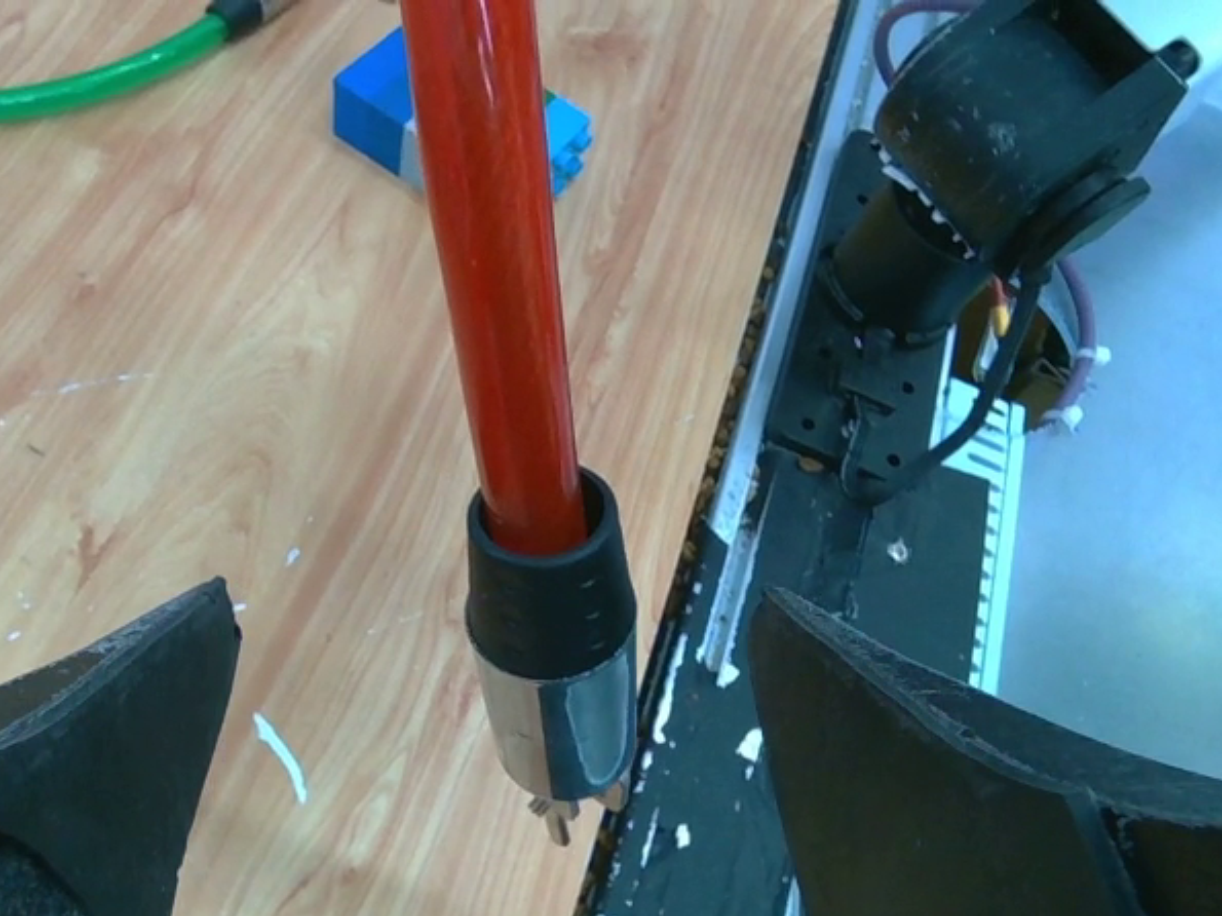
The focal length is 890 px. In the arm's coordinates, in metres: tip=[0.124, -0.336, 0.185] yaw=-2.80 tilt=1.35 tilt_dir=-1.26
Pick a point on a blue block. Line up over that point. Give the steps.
Blue block: pixel (372, 83)
Spot straight below the gripper: (492, 605)
Gap right in the picture ≈ -0.037 m
Gap up in the picture ≈ 0.287 m
Picture right, in the arm's axes = (cos(yaw), sin(yaw)) = (cos(-2.80), sin(-2.80)) = (-0.942, -0.335)
Picture up, in the arm's axes = (-sin(yaw), cos(yaw)) = (0.335, -0.942)
Move = gap right × picture right + gap up × picture up = -0.037 × (-0.942, -0.335) + 0.287 × (0.335, -0.942) = (0.131, -0.258) m
New position = tip + move = (0.124, -0.336) + (0.131, -0.258) = (0.255, -0.594) m
Length of the move = √(0.131² + (-0.258)²) = 0.289 m
Lined up before the move (within 0.02 m)? 0.289 ≥ 0.02, so no
